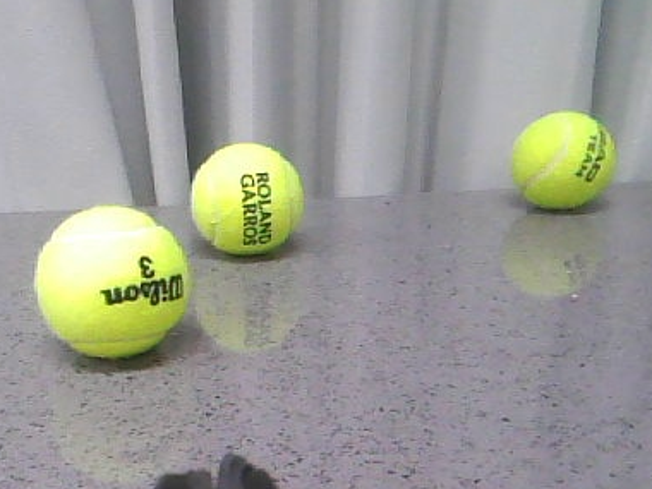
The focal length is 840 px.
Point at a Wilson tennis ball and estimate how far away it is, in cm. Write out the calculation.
Pixel: (110, 266)
Opposite edges: (35, 282), (187, 282)
Size in the image = 187 − 35 = 152 px
Physical size ≈ 6.6 cm
Depth = focal length × physical size / size in the image = 840 × 6.6 / 152 = 36.5 cm
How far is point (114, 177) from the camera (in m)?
0.639
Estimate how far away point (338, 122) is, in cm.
64.0
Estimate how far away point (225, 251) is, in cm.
51.8
